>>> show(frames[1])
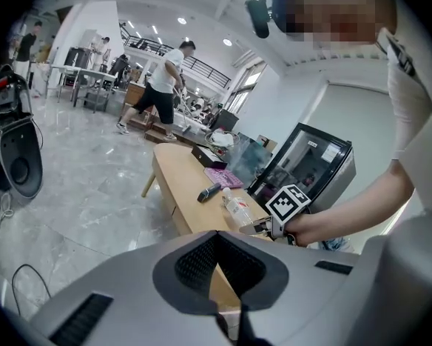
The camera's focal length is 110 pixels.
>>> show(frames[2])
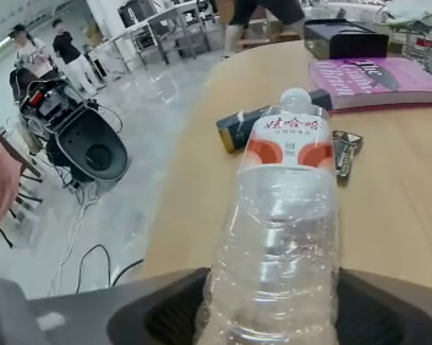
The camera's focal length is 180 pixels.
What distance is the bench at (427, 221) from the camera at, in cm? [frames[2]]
10.2 centimetres
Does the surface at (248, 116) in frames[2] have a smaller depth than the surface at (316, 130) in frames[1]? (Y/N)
Y
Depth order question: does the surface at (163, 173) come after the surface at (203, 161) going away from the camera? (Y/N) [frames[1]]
N
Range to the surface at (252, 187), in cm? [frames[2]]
9.1 centimetres
